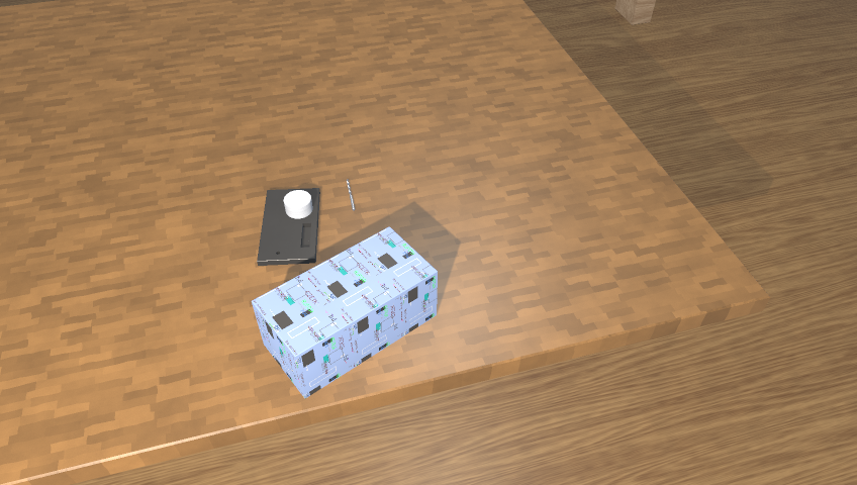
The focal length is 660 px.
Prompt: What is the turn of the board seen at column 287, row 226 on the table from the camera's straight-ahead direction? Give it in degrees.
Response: 5

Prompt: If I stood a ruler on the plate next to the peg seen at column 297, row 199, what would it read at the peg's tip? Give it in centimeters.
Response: 1.8

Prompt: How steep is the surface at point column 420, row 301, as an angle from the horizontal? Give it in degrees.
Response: 90

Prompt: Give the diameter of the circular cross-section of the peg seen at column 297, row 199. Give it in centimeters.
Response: 3.5

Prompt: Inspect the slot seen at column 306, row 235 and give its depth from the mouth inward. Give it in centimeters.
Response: 0.7

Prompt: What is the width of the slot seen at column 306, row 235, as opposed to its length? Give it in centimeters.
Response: 1.1

